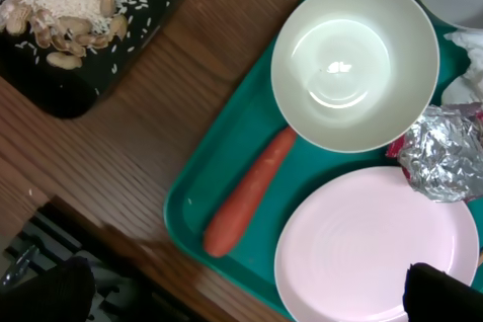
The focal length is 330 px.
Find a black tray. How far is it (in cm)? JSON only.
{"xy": [65, 92], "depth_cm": 28.0}
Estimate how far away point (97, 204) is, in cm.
30.9
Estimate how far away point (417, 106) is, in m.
0.241
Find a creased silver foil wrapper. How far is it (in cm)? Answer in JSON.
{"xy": [455, 173], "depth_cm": 25.3}
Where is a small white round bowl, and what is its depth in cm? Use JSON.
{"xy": [355, 66], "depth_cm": 27.4}
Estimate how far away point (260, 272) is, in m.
0.323
